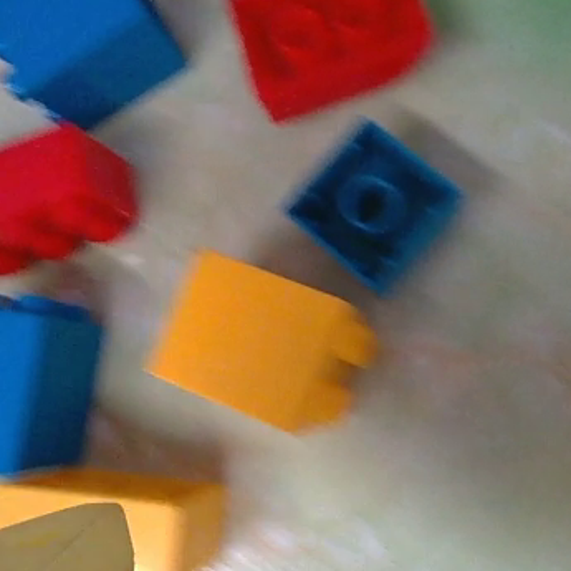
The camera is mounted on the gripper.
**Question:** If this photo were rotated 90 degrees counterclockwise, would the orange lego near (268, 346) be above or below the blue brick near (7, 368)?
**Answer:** above

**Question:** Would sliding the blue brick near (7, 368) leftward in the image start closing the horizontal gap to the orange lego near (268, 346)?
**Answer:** no

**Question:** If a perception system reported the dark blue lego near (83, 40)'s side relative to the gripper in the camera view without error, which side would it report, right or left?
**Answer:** left

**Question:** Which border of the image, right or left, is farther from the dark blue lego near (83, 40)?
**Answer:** right

